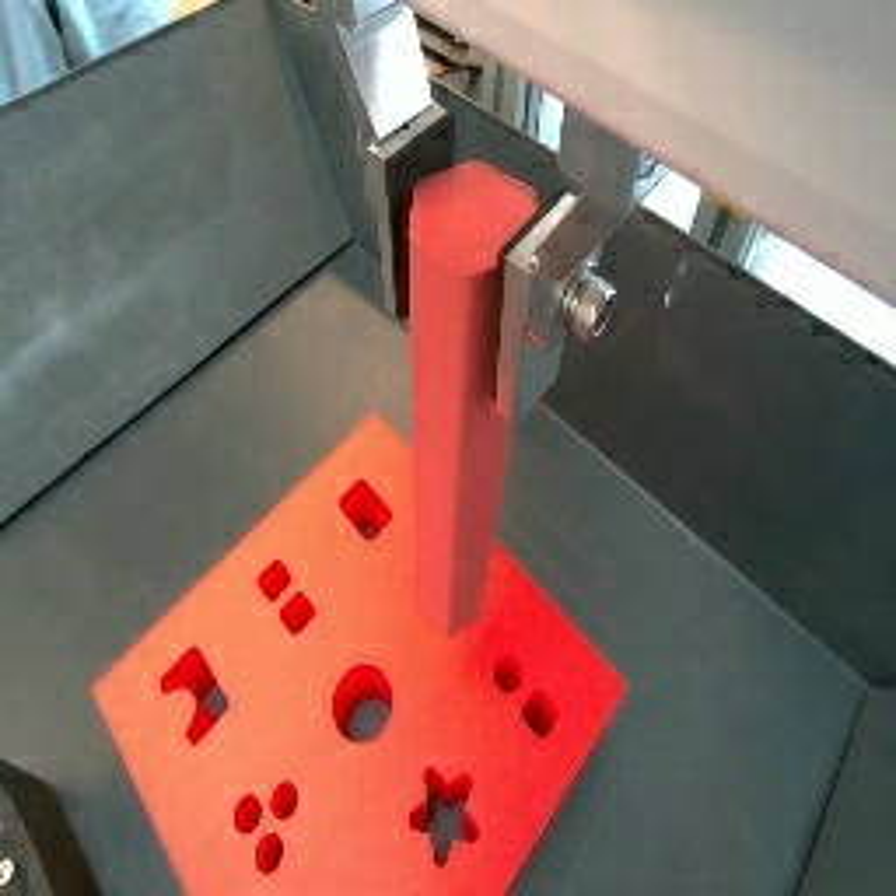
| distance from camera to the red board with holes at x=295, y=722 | 0.318 m |
